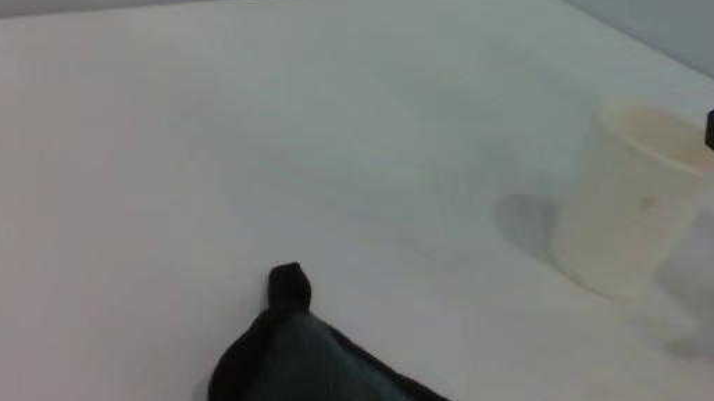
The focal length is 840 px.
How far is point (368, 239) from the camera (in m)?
0.379
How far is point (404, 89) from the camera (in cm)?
54.1
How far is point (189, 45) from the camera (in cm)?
47.8
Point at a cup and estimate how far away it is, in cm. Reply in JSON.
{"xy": [634, 206], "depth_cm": 38.1}
